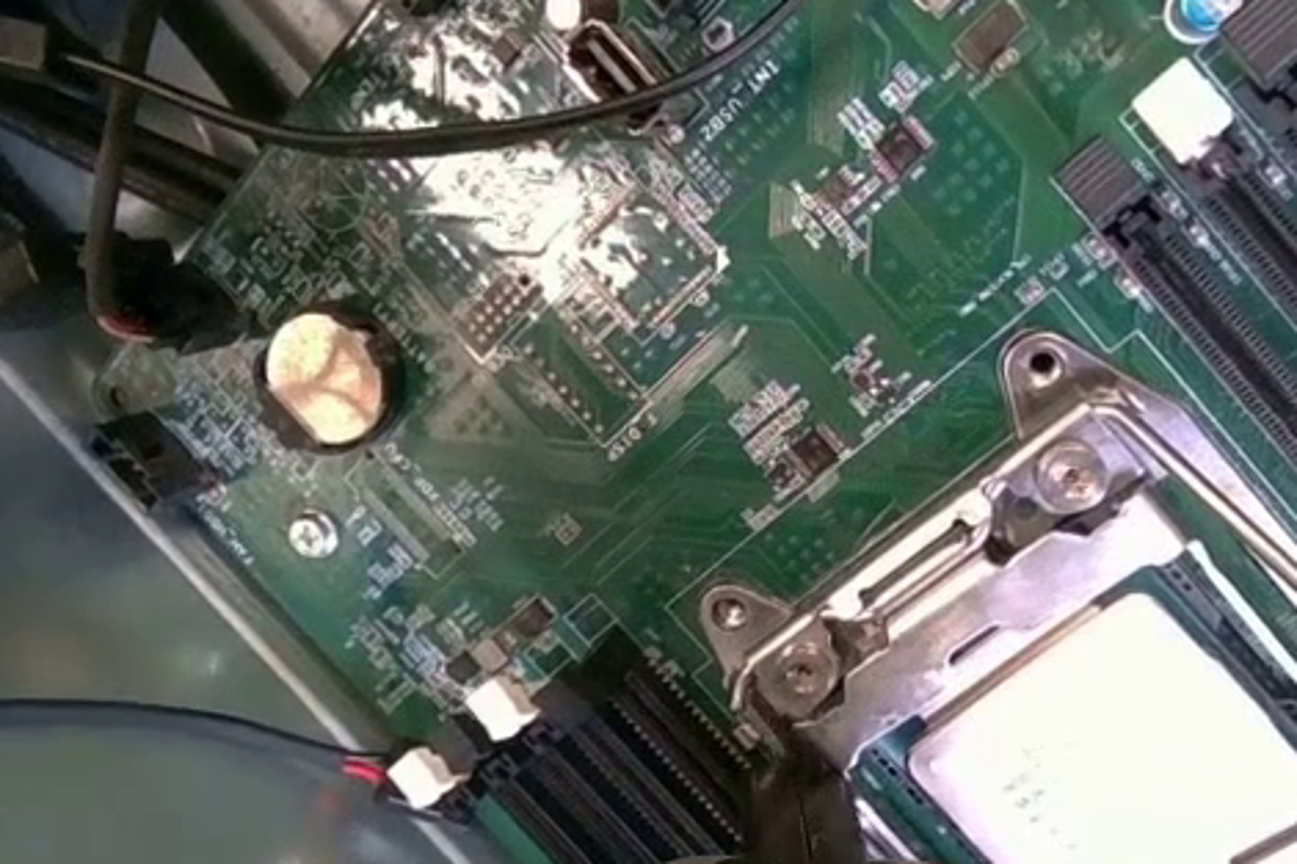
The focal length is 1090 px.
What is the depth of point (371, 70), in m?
0.152
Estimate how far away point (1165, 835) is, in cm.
14.8
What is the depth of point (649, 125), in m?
0.140
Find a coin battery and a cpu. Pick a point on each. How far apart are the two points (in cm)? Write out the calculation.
Coin battery: at (324, 374), depth ≈ 16.3 cm
Cpu: at (1157, 738), depth ≈ 14.4 cm
Gap in the image plane ≈ 12.8 cm
Depth gap = 16.3 - 14.4 = 1.9 cm
Total distance = sqrt(gap in the image plane^2 + depth gap^2) = sqrt(12.8^2 + 1.9^2) = 12.9 cm
